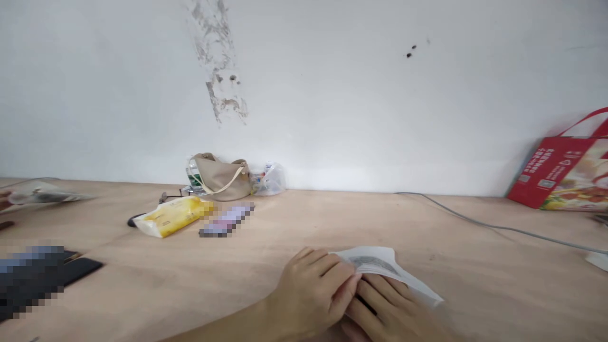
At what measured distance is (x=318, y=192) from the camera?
0.660 meters

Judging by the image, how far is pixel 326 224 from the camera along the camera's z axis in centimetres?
41.6

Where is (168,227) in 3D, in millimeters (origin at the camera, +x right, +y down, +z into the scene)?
(-368, 194, 389)

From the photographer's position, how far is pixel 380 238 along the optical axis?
360 millimetres

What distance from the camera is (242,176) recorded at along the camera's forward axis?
22.12 inches

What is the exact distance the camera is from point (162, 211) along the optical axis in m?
0.407

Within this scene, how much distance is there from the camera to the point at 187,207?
449 millimetres

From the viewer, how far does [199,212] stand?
46.1 cm

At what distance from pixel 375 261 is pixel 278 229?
259 mm

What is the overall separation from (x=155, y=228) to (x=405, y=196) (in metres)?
0.784

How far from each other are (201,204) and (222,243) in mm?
203

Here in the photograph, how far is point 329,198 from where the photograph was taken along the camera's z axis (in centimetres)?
58.7

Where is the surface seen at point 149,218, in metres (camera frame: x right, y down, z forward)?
(-0.416, 0.162, 0.386)

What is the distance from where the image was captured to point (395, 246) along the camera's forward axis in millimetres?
335

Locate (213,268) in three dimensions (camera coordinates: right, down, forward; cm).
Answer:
(-18.8, 25.0, 28.9)
